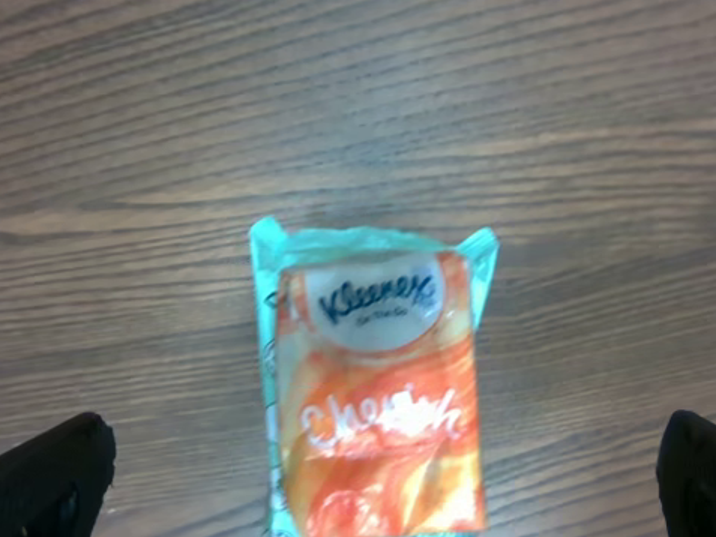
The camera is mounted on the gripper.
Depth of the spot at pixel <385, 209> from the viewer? 25.4 cm
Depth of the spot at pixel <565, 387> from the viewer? 26.1 cm
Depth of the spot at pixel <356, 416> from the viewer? 12.7 cm
